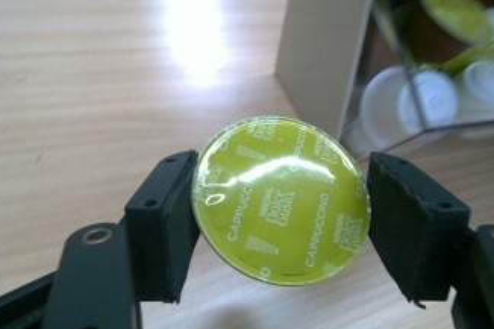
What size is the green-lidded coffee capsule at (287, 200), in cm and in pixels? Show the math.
Real size ≈ 5.1 cm
Endpoints: (193, 200), (367, 200)
Apparent size = 367 − 193 = 174 px
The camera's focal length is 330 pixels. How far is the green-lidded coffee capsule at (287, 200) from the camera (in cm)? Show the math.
Distance = focal length × real size / apparent size = 330 × 5.1 / 174 = 9.7 cm
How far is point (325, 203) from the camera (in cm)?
9.6
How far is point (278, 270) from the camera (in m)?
0.089
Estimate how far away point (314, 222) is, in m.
0.094
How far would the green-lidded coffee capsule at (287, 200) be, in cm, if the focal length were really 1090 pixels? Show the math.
Distance = focal length × real size / apparent size = 1090 × 5.1 / 174 = 31.9 cm
